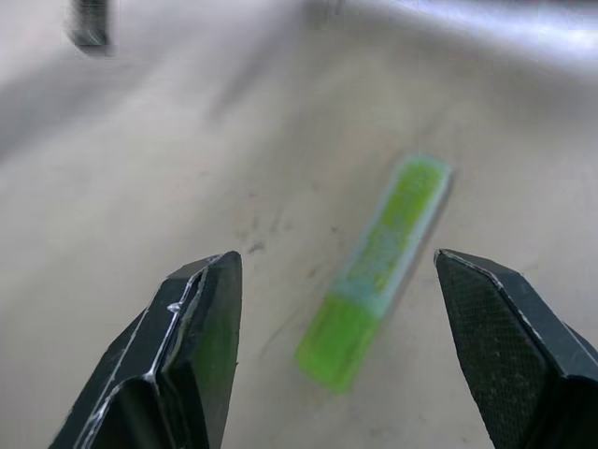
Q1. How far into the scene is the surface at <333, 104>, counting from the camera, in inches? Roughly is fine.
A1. 7 inches

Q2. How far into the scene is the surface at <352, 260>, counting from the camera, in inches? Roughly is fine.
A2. 6 inches

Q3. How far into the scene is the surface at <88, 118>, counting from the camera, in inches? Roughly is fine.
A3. 8 inches

